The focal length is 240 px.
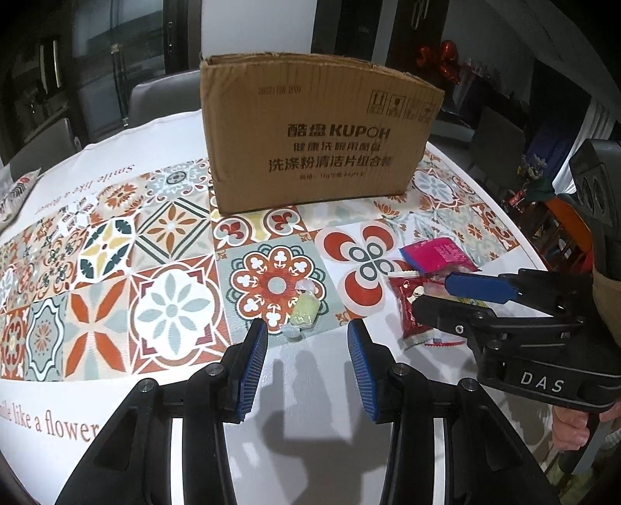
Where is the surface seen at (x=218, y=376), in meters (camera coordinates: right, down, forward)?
(-0.030, 0.038, 0.070)

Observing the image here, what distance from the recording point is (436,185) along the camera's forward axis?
328 millimetres

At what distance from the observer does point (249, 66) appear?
4.77 inches

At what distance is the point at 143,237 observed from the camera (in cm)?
21.0

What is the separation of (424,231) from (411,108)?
141mm

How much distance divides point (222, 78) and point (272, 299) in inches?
6.86

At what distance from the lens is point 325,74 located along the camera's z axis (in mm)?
140

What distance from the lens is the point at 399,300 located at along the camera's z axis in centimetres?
18.3

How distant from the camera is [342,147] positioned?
8.08 inches

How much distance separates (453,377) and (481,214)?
27.6 cm

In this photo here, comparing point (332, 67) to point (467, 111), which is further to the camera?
point (467, 111)

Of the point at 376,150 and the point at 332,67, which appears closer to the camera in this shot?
the point at 332,67

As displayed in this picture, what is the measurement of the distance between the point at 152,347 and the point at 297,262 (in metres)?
0.14

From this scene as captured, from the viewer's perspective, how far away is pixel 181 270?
19.3cm

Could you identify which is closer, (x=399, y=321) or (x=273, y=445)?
(x=273, y=445)

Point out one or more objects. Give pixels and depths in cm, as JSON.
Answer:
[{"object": "green candy", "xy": [305, 316], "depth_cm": 17.1}]

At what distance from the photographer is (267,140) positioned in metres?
0.18

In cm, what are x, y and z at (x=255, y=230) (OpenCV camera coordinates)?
(-5.1, -3.3, 22.9)
